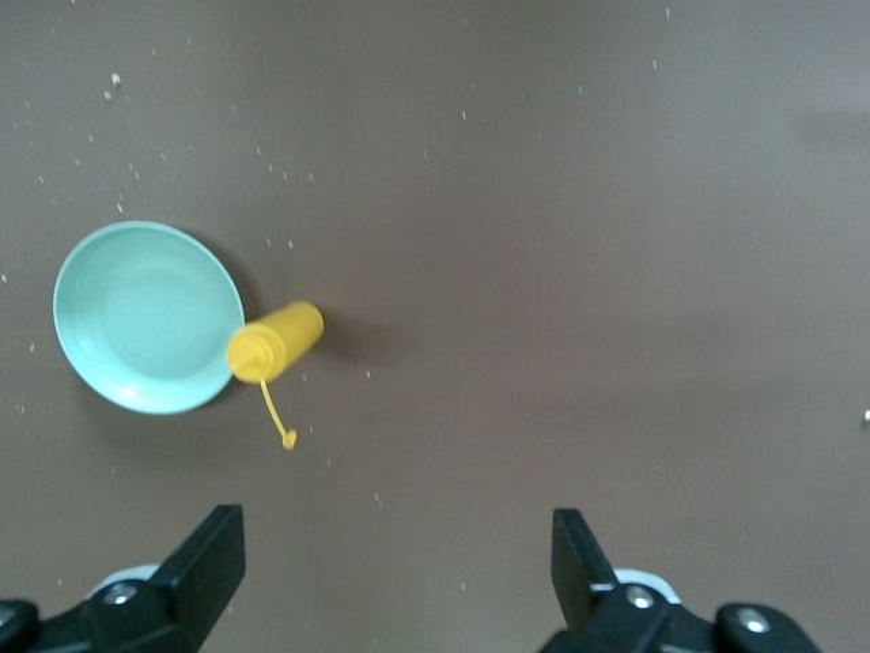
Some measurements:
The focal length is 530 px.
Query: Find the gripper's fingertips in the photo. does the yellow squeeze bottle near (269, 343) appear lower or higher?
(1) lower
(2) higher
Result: 2
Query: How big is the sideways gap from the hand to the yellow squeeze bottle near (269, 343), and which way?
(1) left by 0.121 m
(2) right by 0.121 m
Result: 1
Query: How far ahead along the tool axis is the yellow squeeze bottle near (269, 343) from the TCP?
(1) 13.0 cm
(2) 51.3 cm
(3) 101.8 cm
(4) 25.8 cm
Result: 4
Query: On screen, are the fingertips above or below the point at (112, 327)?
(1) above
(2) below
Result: 2
